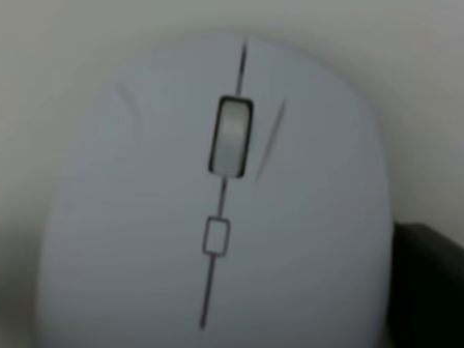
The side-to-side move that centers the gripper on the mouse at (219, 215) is 1.0 cm to the right.
